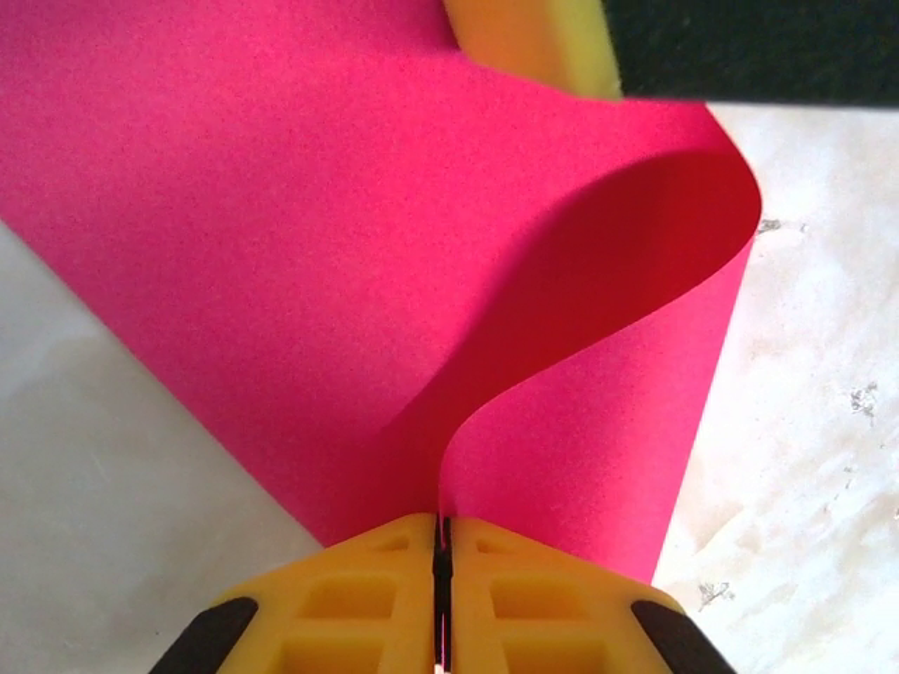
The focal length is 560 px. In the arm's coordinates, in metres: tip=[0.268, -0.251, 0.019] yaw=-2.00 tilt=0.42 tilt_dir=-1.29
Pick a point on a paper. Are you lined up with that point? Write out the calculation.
Paper: pixel (370, 245)
Going straight down, the gripper lands at: (433, 525)
Offset right in the picture ~ -0.011 m
Offset up in the picture ~ 0.050 m
Picture right, in the arm's axes = (cos(yaw), sin(yaw)) = (cos(-2.00), sin(-2.00)) = (-0.416, -0.909)
Picture up, in the arm's axes = (-sin(yaw), cos(yaw)) = (0.909, -0.416)
Move = offset right * picture right + offset up * picture up = -0.011 * (-0.416, -0.909) + 0.050 * (0.909, -0.416) = (0.050, -0.011) m
Target = tip + move = (0.268, -0.251) + (0.050, -0.011) = (0.318, -0.262) m
Length of the move = sqrt(0.050**2 + (-0.011)**2) = 0.051 m
Lined up (within 0.02 m)? 0.051 >= 0.02, so no
